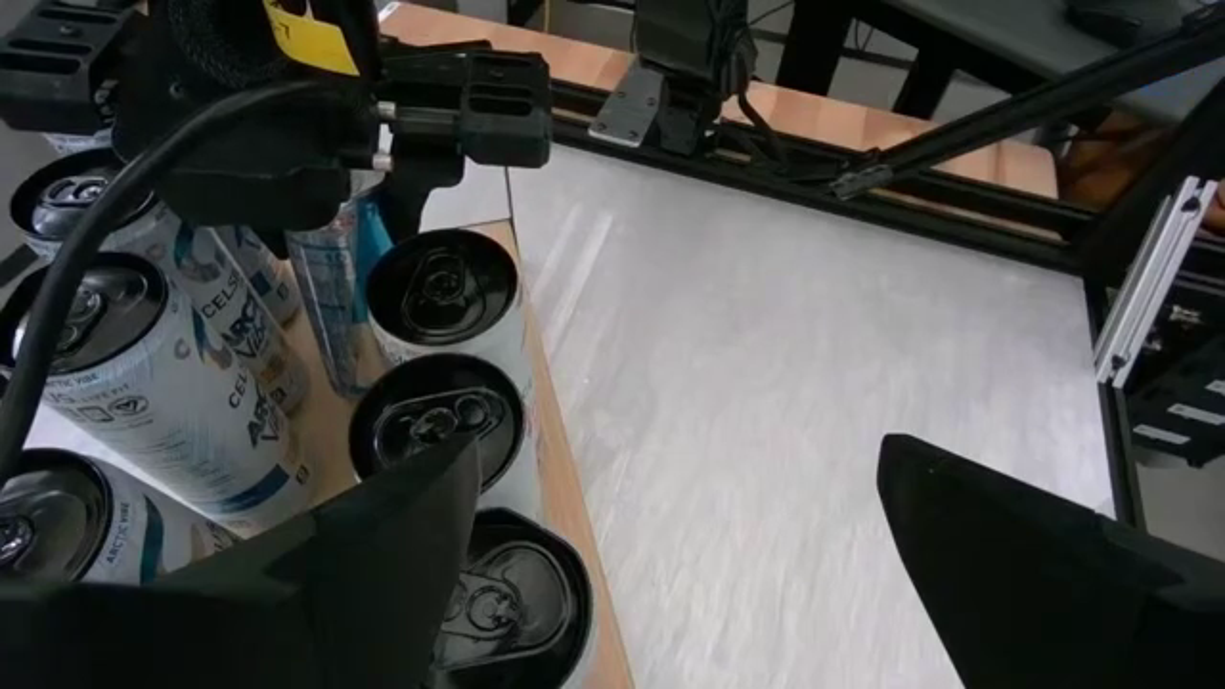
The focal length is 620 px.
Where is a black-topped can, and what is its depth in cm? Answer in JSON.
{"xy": [445, 395], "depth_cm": 19.7}
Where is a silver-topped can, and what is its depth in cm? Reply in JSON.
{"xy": [62, 190], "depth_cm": 24.5}
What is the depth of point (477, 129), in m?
0.209
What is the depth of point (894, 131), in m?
0.620
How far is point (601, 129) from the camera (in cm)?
56.6
